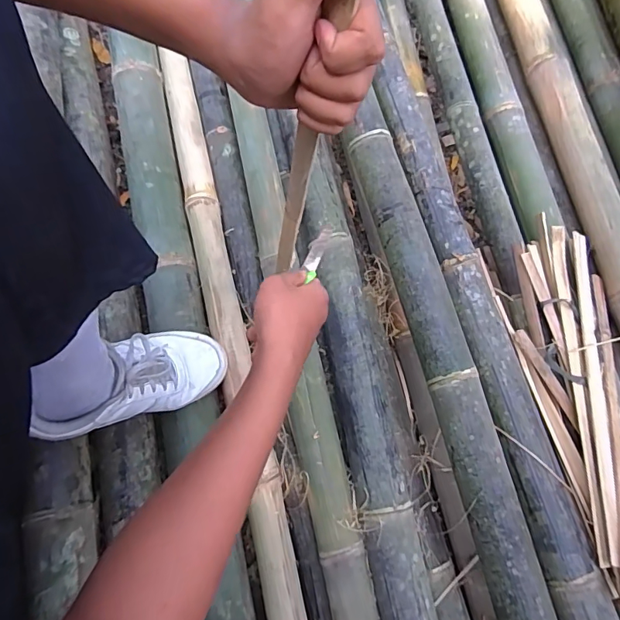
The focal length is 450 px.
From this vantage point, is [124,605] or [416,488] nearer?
[124,605]

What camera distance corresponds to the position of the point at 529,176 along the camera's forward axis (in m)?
0.849

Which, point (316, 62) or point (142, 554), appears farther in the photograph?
point (142, 554)

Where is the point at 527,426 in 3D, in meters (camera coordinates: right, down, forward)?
(0.319, 0.169, 0.657)

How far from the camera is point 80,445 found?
0.603 metres

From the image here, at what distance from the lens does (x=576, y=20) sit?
0.961m

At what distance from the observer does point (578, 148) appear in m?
0.832

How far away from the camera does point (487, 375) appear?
69.0cm

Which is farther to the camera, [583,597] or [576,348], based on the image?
[576,348]

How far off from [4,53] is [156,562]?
0.334 meters

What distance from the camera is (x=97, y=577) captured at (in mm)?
347

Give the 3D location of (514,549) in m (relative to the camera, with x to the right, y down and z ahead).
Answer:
(0.254, 0.295, 0.567)

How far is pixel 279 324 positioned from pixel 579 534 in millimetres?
547

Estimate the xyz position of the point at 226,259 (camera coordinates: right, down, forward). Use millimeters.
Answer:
(-136, -85, 756)

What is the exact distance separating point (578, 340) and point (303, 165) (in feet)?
1.869

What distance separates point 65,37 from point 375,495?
95.5cm

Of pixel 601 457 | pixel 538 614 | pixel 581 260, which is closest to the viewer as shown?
pixel 538 614

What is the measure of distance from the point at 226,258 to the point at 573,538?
2.146ft

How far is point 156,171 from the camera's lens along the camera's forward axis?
2.512 ft

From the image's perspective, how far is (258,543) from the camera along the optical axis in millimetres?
634

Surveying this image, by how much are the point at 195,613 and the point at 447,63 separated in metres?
0.975

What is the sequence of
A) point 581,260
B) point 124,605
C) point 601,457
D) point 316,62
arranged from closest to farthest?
1. point 316,62
2. point 124,605
3. point 601,457
4. point 581,260

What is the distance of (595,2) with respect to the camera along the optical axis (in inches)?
37.53
